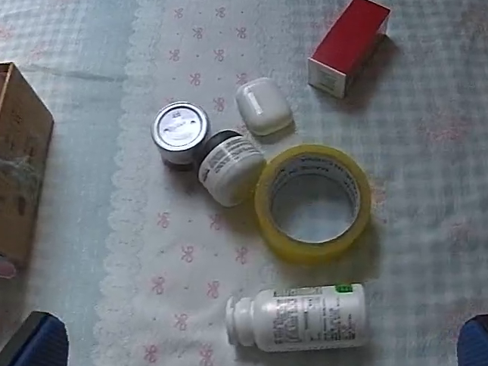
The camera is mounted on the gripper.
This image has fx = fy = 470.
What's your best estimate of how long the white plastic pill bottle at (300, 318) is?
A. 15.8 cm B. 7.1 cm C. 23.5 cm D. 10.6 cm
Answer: D. 10.6 cm
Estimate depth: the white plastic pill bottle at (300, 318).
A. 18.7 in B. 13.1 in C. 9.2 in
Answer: B. 13.1 in
